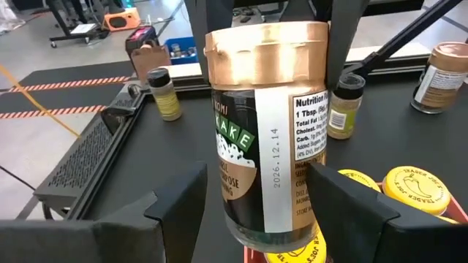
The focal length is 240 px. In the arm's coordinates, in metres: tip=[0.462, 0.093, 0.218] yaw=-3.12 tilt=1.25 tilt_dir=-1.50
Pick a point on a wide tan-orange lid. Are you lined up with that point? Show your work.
Wide tan-orange lid: pixel (267, 55)
Spot straight below the gripper: (257, 175)
Gap right in the picture ≈ 0.009 m
Gap up in the picture ≈ 0.020 m
Picture right, in the arm's axes = (cos(yaw), sin(yaw)) = (cos(-3.12), sin(-3.12)) = (-1.000, -0.022)
Picture up, in the arm's axes = (-sin(yaw), cos(yaw)) = (0.022, -1.000)
Move = gap right × picture right + gap up × picture up = 0.009 × (-1.000, -0.022) + 0.020 × (0.022, -1.000) = (-0.009, -0.020) m
New position = tip + move = (0.462, 0.093) + (-0.009, -0.020) = (0.453, 0.073) m
Length of the move = √((-0.009)² + (-0.020)²) = 0.022 m
Lined up (within 0.02 m)? 0.022 ≥ 0.02, so no
